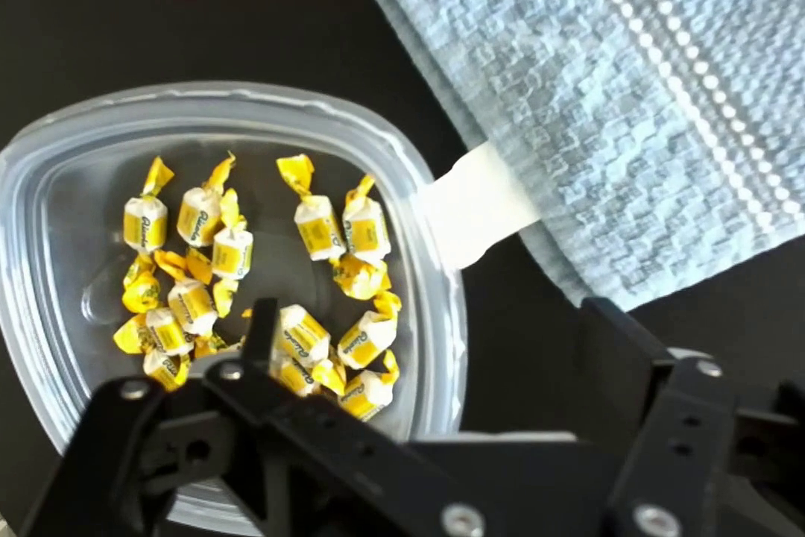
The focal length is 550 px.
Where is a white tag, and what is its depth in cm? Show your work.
Position in the image: (478, 206)
Edges: (433, 232), (515, 178)
Size in pixels = √((515 − 433)² + (232 − 178)²) = 98 px
Actual size ≈ 3.5 cm
Depth = focal length × actual size ÷ size in pixels = 550 × 3.5 ÷ 98 = 19.6 cm
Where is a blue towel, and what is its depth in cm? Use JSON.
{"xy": [630, 98], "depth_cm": 17.8}
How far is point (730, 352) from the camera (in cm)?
20.5
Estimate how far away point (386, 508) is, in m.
0.072
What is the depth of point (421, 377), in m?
0.212
